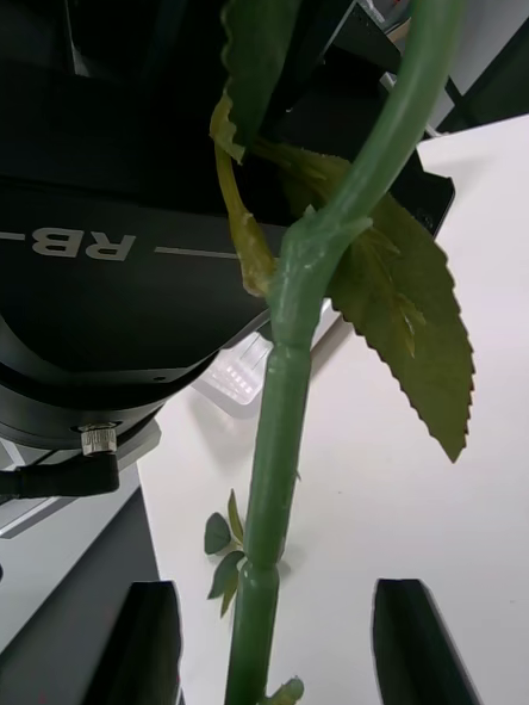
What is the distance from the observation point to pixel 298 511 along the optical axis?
446 mm

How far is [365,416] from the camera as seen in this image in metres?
0.461

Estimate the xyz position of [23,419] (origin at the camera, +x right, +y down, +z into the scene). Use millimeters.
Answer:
(-70, 19, 135)

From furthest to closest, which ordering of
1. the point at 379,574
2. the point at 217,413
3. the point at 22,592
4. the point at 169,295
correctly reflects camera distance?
the point at 22,592 → the point at 217,413 → the point at 379,574 → the point at 169,295

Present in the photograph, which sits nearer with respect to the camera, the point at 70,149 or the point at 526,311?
the point at 70,149

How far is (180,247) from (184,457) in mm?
650

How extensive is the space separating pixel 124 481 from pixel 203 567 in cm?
222.5

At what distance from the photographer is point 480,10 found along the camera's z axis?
94.07 inches

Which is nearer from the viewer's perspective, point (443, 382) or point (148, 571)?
point (443, 382)

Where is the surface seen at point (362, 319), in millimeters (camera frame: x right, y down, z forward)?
(17, -6, 82)

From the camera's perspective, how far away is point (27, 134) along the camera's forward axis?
0.215 ft

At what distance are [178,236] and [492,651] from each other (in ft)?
0.979

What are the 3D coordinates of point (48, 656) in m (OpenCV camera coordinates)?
(-1.017, 1.431, 2.153)

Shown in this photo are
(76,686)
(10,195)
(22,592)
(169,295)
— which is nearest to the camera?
(10,195)

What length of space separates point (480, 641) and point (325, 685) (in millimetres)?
116

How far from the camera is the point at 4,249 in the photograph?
0.234ft

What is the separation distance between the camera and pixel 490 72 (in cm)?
241.7

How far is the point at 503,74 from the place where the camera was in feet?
7.512

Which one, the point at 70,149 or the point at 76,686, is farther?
the point at 76,686

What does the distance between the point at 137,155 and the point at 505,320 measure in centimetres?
40.4

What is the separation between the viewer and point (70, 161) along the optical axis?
0.218ft

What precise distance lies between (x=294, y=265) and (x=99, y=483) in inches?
4.01

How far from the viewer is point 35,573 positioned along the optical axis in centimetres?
246.5
